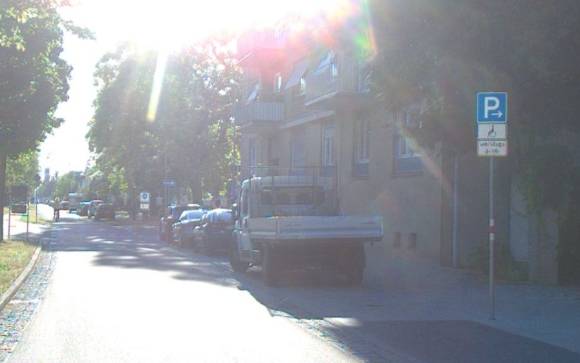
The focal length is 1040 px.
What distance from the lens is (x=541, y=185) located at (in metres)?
22.3

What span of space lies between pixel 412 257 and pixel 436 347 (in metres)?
17.0

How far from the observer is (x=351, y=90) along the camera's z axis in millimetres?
35195

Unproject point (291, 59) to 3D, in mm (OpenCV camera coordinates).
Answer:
(26, -4803, 43483)

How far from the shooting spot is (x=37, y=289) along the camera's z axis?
18.4 meters

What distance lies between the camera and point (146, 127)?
76.3m

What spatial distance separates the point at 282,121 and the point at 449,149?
65.1ft

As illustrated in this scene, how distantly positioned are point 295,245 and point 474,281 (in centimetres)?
406

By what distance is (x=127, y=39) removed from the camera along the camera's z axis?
78.0 m

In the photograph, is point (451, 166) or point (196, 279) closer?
point (196, 279)

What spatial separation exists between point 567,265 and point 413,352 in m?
13.0

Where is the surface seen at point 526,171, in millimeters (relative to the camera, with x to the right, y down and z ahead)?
(4905, -209, 22611)

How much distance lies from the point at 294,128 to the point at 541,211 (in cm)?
2140

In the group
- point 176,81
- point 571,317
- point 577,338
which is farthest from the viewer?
point 176,81

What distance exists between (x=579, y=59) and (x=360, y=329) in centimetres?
1162

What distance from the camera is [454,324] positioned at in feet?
48.0

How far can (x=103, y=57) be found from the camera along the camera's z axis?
7889 cm

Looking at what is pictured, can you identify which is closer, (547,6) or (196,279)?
(547,6)

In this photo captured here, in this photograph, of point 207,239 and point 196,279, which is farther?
point 207,239

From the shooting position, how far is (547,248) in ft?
73.6

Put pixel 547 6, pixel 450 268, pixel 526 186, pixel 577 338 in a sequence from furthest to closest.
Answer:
pixel 450 268 → pixel 526 186 → pixel 547 6 → pixel 577 338

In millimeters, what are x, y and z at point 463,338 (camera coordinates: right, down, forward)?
(2092, 1818, 13041)

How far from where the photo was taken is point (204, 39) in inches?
2876
